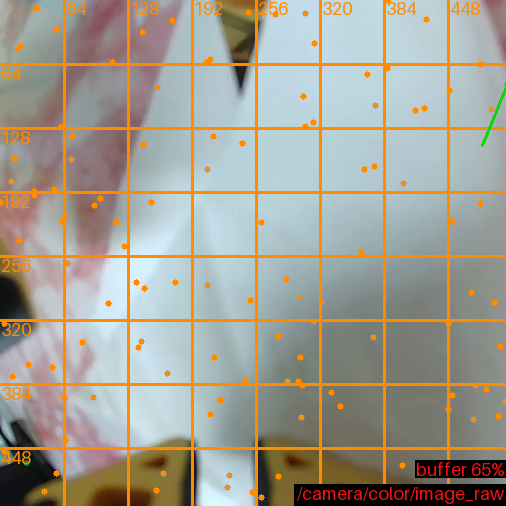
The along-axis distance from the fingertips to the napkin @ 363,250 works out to 0.01 m.
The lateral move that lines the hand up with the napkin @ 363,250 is 0.02 m to the right.
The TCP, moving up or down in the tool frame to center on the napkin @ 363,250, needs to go 0.05 m up.
